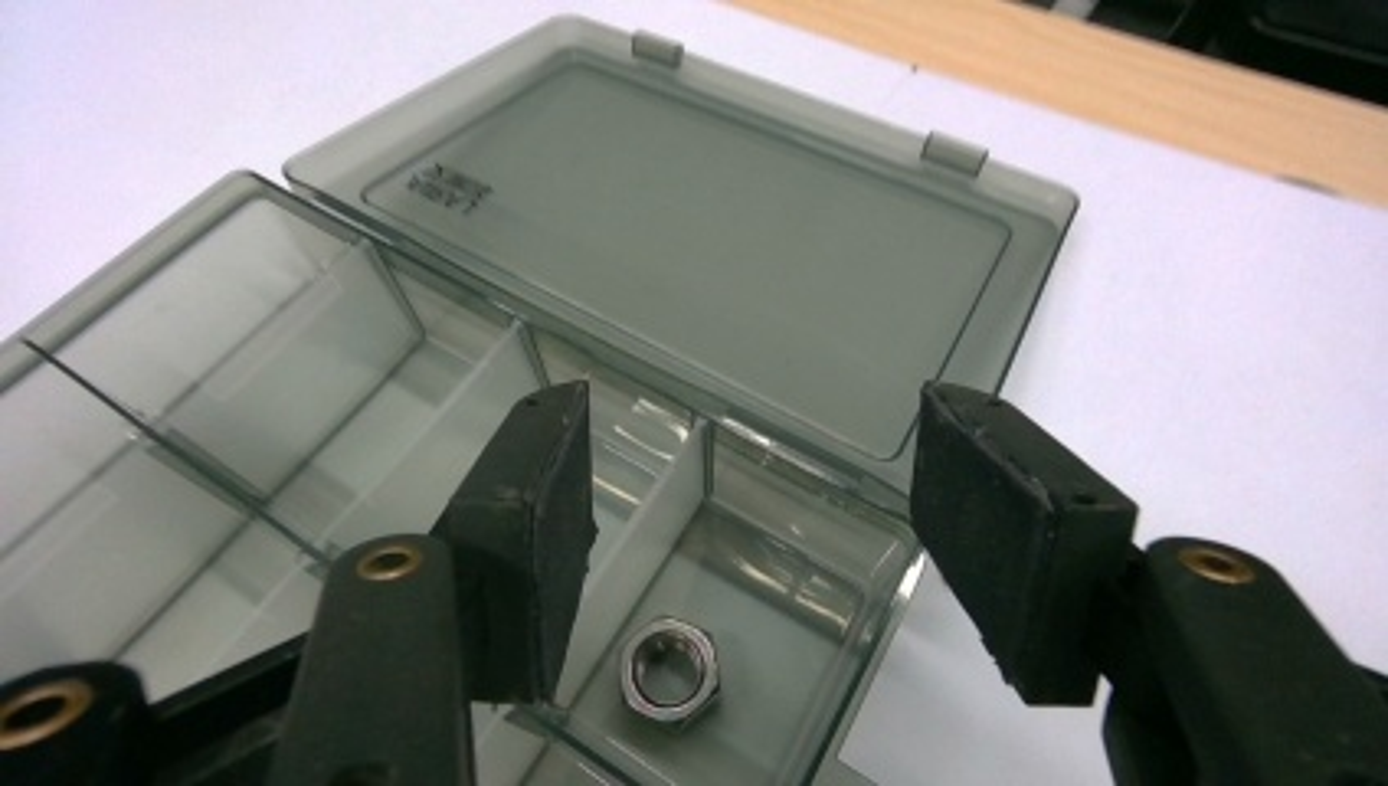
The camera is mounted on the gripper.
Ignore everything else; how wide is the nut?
2.1 cm.
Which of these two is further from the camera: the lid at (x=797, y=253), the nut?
The lid.
